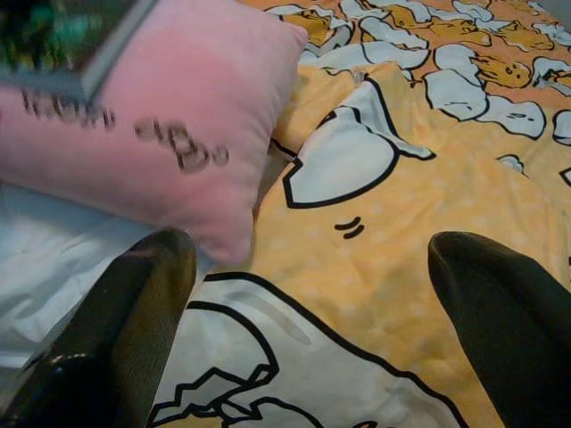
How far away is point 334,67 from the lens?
0.516m

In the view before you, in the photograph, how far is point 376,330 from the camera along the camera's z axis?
269mm

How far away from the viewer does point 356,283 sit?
10.90 inches

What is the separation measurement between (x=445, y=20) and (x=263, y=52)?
63.8 cm

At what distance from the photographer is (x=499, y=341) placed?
0.245ft

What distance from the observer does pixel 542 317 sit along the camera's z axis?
0.205 ft

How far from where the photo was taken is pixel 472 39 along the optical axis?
70.8 centimetres

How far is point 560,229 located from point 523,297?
0.289m

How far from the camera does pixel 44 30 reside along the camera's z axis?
23.7 centimetres

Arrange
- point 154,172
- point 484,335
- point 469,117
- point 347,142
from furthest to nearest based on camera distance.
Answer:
point 469,117 > point 347,142 > point 154,172 > point 484,335

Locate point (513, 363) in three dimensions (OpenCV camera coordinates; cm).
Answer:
(4.5, 2.9, 7.1)

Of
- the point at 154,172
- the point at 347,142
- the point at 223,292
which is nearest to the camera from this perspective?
the point at 154,172

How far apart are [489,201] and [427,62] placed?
373mm

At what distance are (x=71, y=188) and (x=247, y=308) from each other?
14.9cm

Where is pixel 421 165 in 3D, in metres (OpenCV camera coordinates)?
(0.126, -0.043, 0.327)

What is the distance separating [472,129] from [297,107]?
24.3 centimetres

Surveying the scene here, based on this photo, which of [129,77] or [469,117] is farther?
[469,117]

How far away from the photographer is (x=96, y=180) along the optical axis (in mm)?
241

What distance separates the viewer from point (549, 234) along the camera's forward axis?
286 millimetres

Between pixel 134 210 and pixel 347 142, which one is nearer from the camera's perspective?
pixel 134 210

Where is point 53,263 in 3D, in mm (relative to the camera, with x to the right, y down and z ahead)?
(-181, 40, 288)

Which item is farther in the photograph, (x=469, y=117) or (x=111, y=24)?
(x=469, y=117)

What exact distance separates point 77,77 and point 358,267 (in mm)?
232
